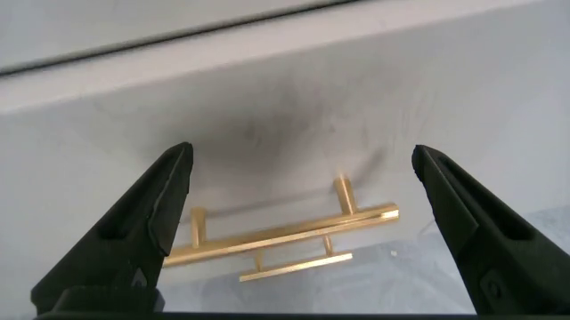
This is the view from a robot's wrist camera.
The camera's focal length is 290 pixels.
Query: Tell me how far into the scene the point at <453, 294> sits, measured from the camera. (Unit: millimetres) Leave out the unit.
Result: 495
